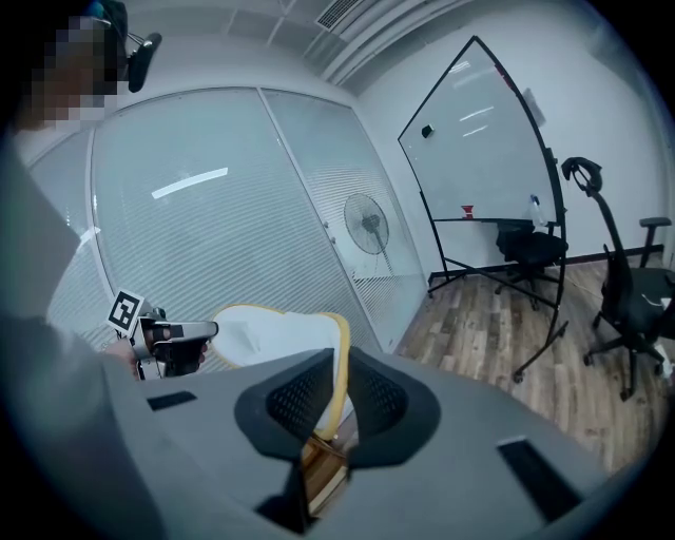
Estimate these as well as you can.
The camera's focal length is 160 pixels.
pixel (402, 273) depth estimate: 57.7in.
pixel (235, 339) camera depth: 7.2in.
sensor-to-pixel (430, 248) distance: 70.3in.
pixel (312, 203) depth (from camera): 36.2in.
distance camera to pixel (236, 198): 25.7in.
